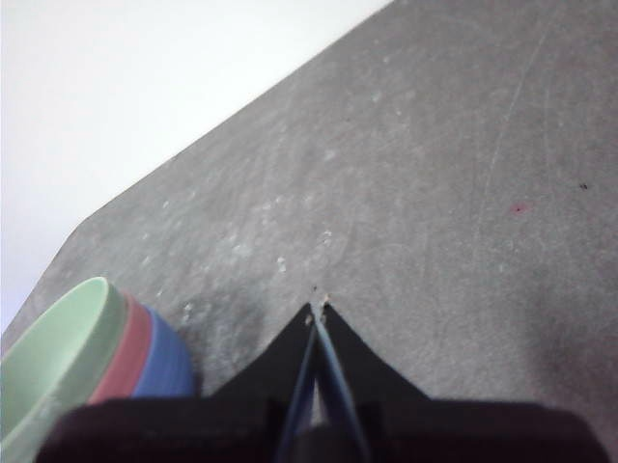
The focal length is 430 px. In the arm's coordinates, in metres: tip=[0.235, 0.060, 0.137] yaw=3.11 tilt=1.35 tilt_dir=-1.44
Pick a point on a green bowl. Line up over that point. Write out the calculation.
Green bowl: at (40, 381)
Spot straight below the gripper: below the picture
Offset right in the picture ≈ -0.306 m
Offset up in the picture ≈ 0.117 m
Picture right, in the arm's axes = (cos(yaw), sin(yaw)) = (cos(3.11), sin(3.11)) = (-1.000, 0.032)
Picture up, in the arm's axes = (-sin(yaw), cos(yaw)) = (-0.032, -1.000)
Move = offset right × picture right + offset up × picture up = -0.306 × (-1.000, 0.032) + 0.117 × (-0.032, -1.000) = (0.302, -0.127) m
New position = tip + move = (0.235, 0.060) + (0.302, -0.127) = (0.537, -0.067) m
Distance to move = √(0.302² + (-0.127)²) = 0.328 m
Lined up to begin with (within 0.02 m)? 0.328 ≥ 0.02, so no
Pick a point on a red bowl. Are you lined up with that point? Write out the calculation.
Red bowl: at (126, 367)
Spot straight below the gripper: below the picture
Offset right in the picture ≈ -0.169 m
Offset up in the picture ≈ 0.073 m
Picture right, in the arm's axes = (cos(yaw), sin(yaw)) = (cos(3.11), sin(3.11)) = (-1.000, 0.032)
Picture up, in the arm's axes = (-sin(yaw), cos(yaw)) = (-0.032, -1.000)
Move = offset right × picture right + offset up × picture up = -0.169 × (-1.000, 0.032) + 0.073 × (-0.032, -1.000) = (0.167, -0.078) m
New position = tip + move = (0.235, 0.060) + (0.167, -0.078) = (0.402, -0.018) m
Distance to move = √(0.167² + (-0.078)²) = 0.184 m
Lined up (within 0.02 m)? 0.184 ≥ 0.02, so no
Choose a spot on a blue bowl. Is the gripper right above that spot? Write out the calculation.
Blue bowl: at (166, 376)
Spot straight below the gripper: below the picture
Offset right in the picture ≈ -0.167 m
Offset up in the picture ≈ 0.081 m
Picture right, in the arm's axes = (cos(yaw), sin(yaw)) = (cos(3.11), sin(3.11)) = (-1.000, 0.032)
Picture up, in the arm's axes = (-sin(yaw), cos(yaw)) = (-0.032, -1.000)
Move = offset right × picture right + offset up × picture up = -0.167 × (-1.000, 0.032) + 0.081 × (-0.032, -1.000) = (0.164, -0.086) m
New position = tip + move = (0.235, 0.060) + (0.164, -0.086) = (0.399, -0.026) m
Distance to move = √(0.164² + (-0.086)²) = 0.185 m
Lined up (within 0.02 m)? 0.185 ≥ 0.02, so no
